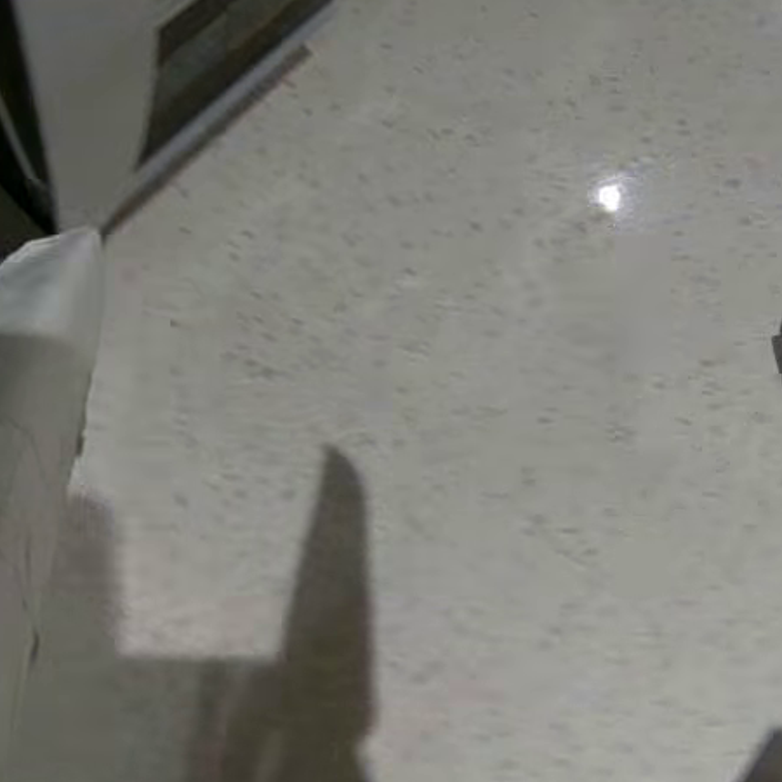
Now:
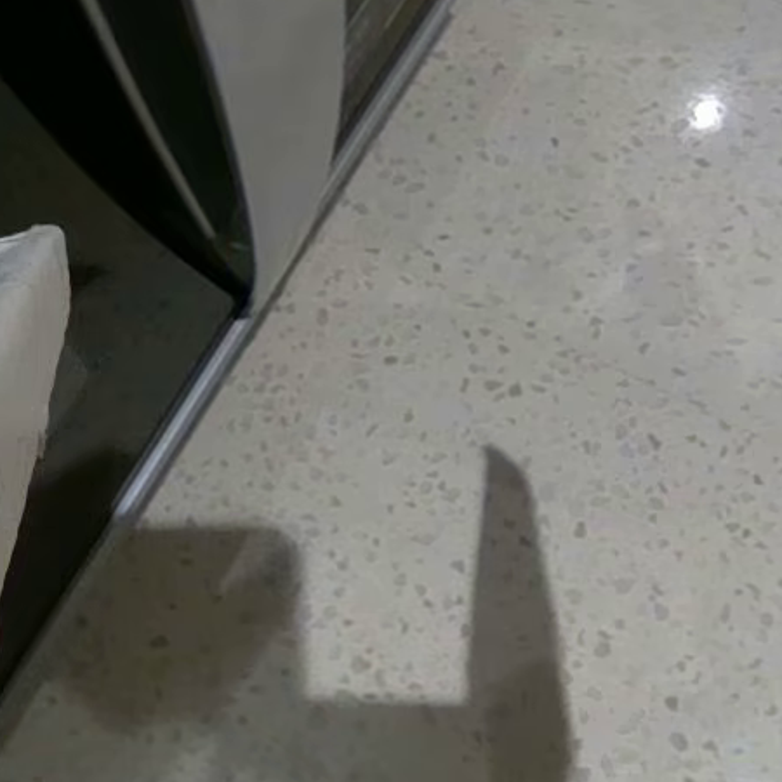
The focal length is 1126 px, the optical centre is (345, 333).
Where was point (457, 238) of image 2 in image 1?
[260, 238]
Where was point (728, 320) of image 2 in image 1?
[456, 355]
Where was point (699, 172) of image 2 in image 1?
[469, 233]
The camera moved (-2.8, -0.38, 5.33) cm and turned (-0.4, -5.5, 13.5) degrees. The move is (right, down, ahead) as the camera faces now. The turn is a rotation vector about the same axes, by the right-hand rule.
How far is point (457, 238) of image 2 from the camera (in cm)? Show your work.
Same point in image 1: (260, 238)
Lens distortion: small
With the camera's turn undone = (260, 238) rotated by (0.4, 5.5, -13.5) degrees = (347, 240)
Shift in x = 347 - 457 = -110 px
Pixels from centre = 347 - 345 = 2 px
Depth = (focal length · move right - pixels from centre · move ahead) / shift = (1126 · (-2.8) - 2 · 5.33) / (-110) = (-3152.8 - 10.66) / (-110) = -3163.46 / (-110) = 28.8 cm
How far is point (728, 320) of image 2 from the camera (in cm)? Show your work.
Same point in image 1: (456, 355)
Lens distortion: small
With the camera's turn undone = (456, 355) rotated by (0.4, 5.5, -13.5) degrees = (567, 308)
Shift in x = 567 - 728 = -161 px
Pixels from centre = 567 - 345 = 222 px
Depth = (focal length · move right - pixels from centre · move ahead) / shift = (1126 · (-2.8) - 222 · 5.33) / (-161) = (-3152.8 - 1183.26) / (-161) = -4336.06 / (-161) = 26.9 cm
